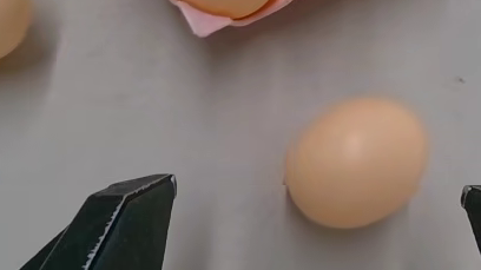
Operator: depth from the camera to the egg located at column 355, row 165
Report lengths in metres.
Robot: About 0.135 metres.
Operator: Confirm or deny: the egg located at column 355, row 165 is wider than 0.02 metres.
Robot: Yes.
